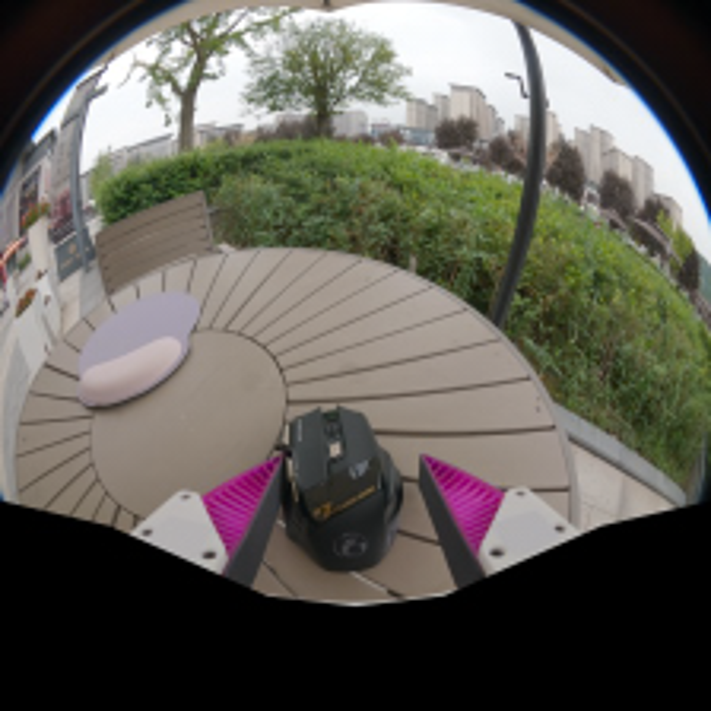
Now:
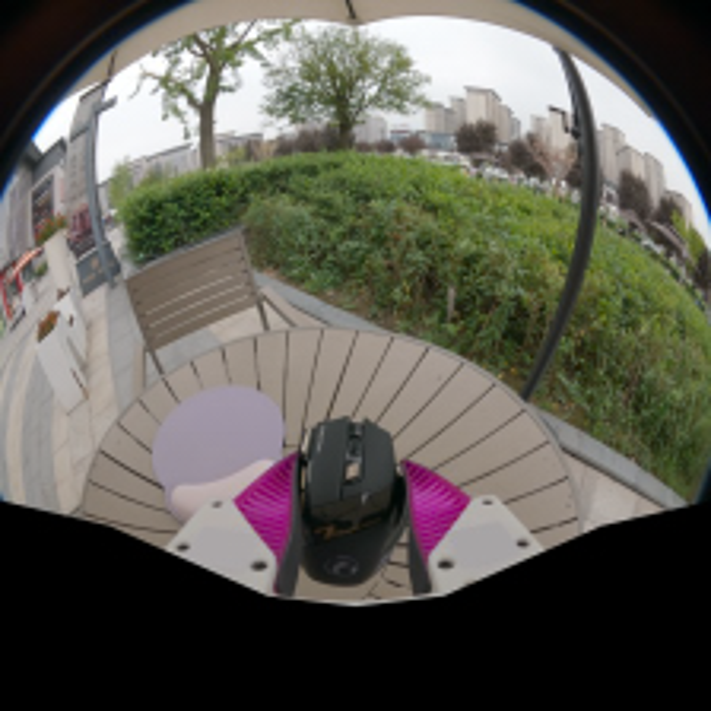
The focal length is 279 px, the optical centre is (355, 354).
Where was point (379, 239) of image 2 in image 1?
[343, 213]
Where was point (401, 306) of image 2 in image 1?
hidden
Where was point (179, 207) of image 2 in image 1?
[153, 188]
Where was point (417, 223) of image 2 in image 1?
[380, 196]
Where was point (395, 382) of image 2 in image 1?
[321, 282]
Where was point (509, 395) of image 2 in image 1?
[449, 298]
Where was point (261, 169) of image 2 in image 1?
[236, 153]
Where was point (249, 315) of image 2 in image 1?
hidden
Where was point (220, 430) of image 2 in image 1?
[142, 324]
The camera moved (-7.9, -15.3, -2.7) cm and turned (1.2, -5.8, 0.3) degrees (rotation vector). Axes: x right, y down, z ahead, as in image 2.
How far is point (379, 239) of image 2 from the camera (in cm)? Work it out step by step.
Same point in image 1: (343, 213)
Lens distortion: too large to triangulate
Depth by eye ≈ 191.4 cm
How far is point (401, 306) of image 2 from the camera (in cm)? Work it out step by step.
Same point in image 1: hidden, so can't triangulate
Depth by eye ≈ 181.1 cm
